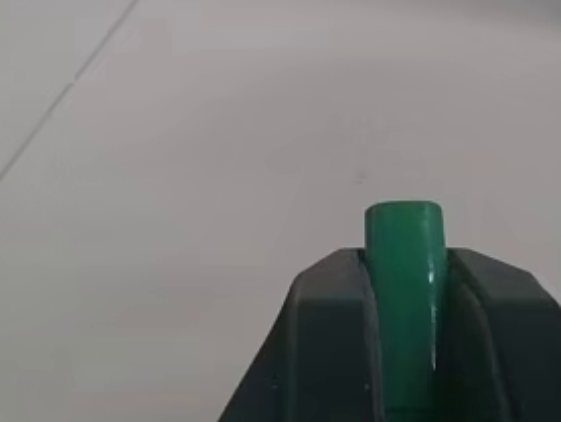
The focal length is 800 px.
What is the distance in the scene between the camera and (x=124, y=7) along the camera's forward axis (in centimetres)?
30.4

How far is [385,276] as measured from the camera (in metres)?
0.091

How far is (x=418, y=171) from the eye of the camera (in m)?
0.219

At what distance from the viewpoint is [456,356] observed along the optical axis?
0.082m

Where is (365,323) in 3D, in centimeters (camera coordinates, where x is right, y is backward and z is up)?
(0.8, -7.5, -1.1)

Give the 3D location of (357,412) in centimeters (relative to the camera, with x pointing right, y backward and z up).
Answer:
(0.6, -6.5, -1.7)

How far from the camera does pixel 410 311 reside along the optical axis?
0.089 m

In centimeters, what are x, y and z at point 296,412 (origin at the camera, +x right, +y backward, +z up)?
(0.1, -6.6, -1.7)

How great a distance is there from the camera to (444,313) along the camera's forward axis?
0.289 feet

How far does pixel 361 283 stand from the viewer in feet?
0.274

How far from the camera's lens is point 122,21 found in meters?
0.299

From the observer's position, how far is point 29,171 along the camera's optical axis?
260 mm
